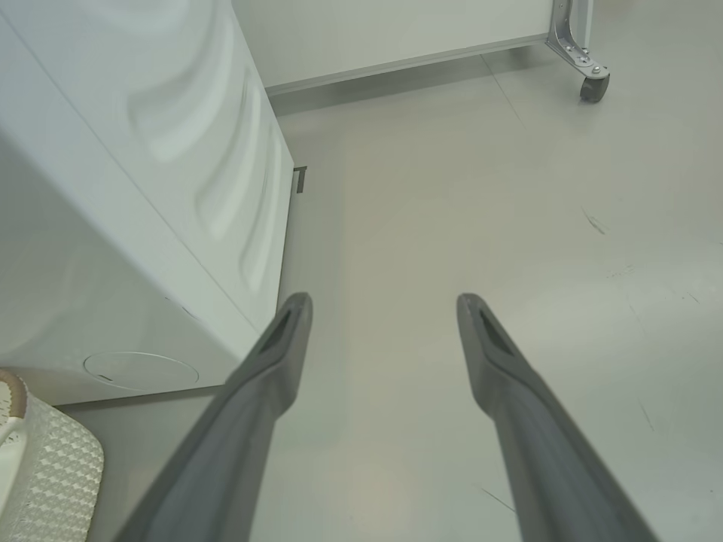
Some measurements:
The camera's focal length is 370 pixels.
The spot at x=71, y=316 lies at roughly 0.314 m from the camera.
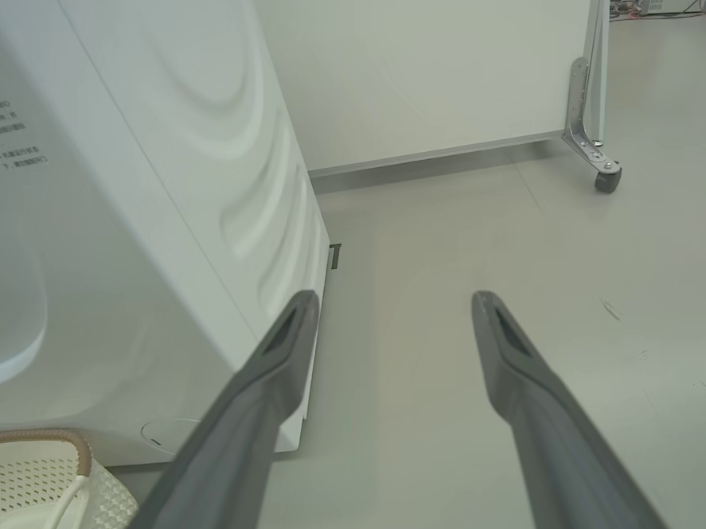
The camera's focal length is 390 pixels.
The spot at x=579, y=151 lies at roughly 0.910 m from the camera.
